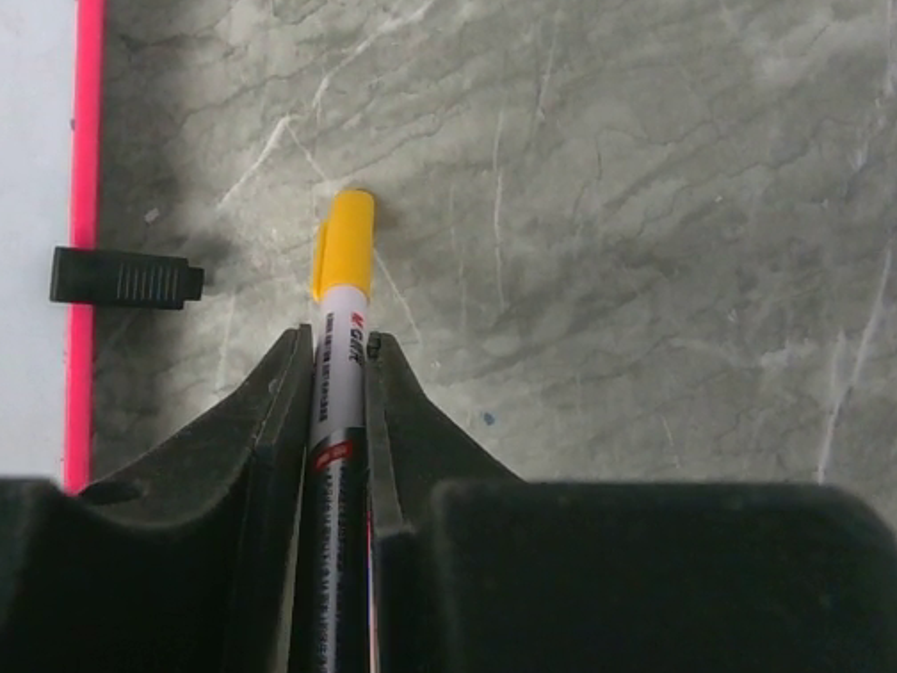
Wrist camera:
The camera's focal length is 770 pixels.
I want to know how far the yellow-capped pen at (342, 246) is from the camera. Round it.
18 centimeters

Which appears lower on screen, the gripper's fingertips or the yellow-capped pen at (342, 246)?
the gripper's fingertips

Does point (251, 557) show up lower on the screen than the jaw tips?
yes

